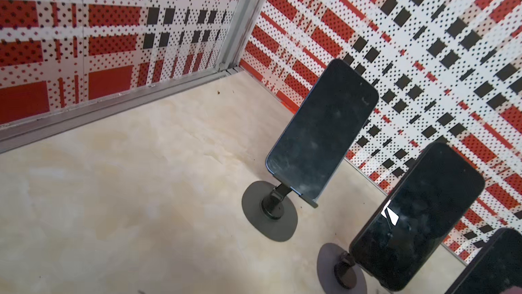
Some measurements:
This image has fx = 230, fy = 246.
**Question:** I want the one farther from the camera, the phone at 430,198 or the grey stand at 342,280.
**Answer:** grey stand

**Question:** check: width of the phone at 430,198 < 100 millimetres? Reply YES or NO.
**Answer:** YES

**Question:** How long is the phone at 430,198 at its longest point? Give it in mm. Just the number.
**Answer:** 148

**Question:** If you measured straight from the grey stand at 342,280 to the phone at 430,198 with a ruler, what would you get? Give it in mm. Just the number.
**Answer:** 136

